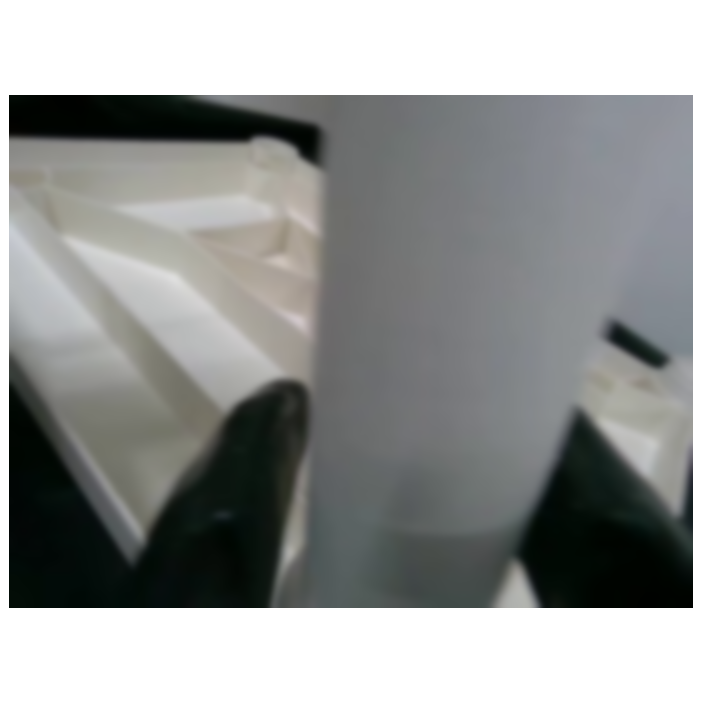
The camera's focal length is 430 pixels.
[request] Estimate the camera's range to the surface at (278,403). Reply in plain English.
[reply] The surface at (278,403) is at a depth of 3.1 inches.
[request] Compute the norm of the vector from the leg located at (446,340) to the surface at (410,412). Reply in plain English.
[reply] The direct distance between the leg located at (446,340) and the surface at (410,412) works out to 0.4 inches.
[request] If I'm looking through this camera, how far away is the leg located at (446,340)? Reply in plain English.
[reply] The leg located at (446,340) sits 2.1 inches from the camera.
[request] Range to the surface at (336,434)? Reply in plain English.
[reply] Seen from the camera, the surface at (336,434) lies at a depth of 2.4 inches.
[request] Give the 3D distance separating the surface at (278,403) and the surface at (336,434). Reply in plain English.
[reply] Going straight from the surface at (278,403) to the surface at (336,434) covers 0.8 inches.
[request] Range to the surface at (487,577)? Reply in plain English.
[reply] Along the camera's viewing axis, the surface at (487,577) is 2.6 inches out.
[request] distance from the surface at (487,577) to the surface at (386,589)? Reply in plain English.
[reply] distance from the surface at (487,577) to the surface at (386,589) is roughly 0.6 inches
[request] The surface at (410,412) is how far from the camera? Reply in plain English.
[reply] The z-distance from the camera to the surface at (410,412) is 2.2 inches.
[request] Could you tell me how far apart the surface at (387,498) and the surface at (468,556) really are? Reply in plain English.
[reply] The real-world distance between the surface at (387,498) and the surface at (468,556) is approximately 0.6 inches.
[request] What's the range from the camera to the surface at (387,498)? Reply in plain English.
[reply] Relative to the camera, the surface at (387,498) sits at a depth of 2.4 inches.
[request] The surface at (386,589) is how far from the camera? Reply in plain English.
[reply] The surface at (386,589) lies at roughly 2.6 inches from the camera.
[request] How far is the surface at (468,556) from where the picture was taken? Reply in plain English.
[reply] The depth of the surface at (468,556) is 2.5 inches.
